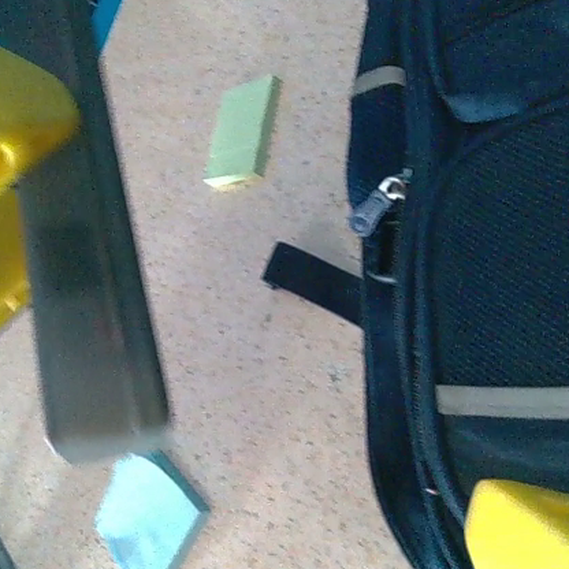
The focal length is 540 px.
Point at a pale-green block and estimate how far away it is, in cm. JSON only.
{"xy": [242, 130], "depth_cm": 39.5}
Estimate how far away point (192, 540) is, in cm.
34.1
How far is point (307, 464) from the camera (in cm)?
30.0
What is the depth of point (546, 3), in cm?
19.9
